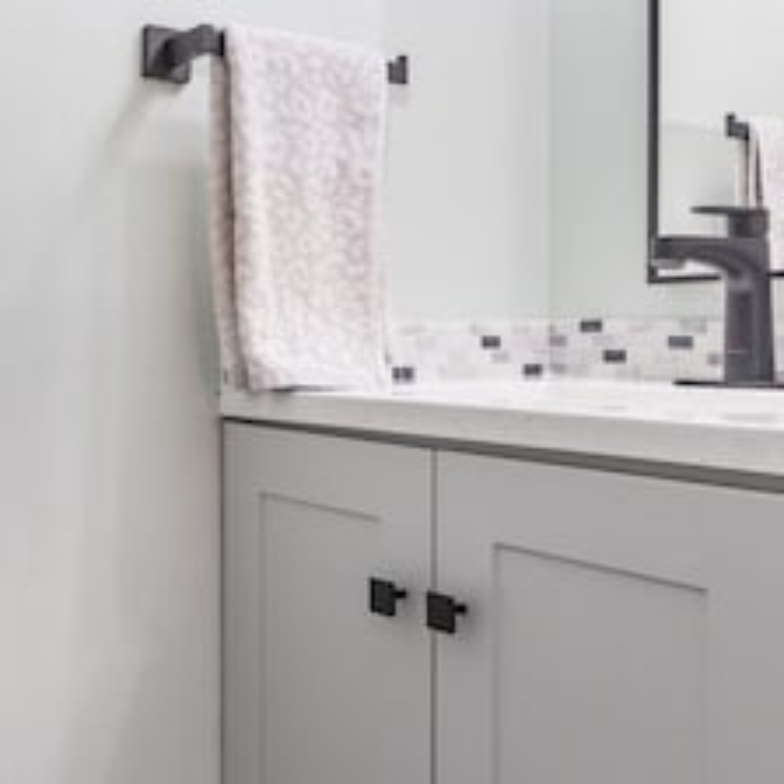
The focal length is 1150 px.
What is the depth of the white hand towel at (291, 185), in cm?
122.5
